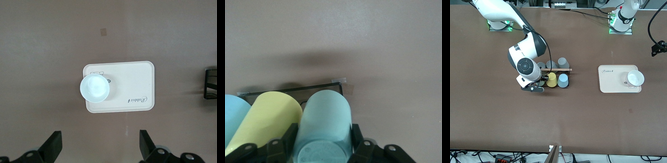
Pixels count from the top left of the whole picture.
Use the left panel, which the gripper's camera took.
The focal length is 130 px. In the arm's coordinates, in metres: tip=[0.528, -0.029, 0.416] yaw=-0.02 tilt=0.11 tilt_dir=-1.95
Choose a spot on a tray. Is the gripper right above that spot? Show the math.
Tray: at (135, 78)
Going straight down, the gripper lands at: (111, 78)
Offset right in the image ~ 0.109 m
Offset up in the image ~ -0.001 m
Image right, in the arm's axes = (cos(yaw), sin(yaw)) = (cos(-0.02), sin(-0.02)) = (1.000, -0.020)
Image up, in the arm's axes = (-sin(yaw), cos(yaw)) = (0.020, 1.000)
Move = offset right * image right + offset up * image up = 0.109 * (1.000, -0.020) + (-0.001) * (0.020, 1.000) = (0.109, -0.003) m
New position = tip + move = (0.528, -0.029) + (0.109, -0.003) = (0.637, -0.032) m
Distance to move = sqrt(0.109**2 + (-0.003)**2) = 0.109 m
Lined up (within 0.02 m)? 0.109 >= 0.02, so no
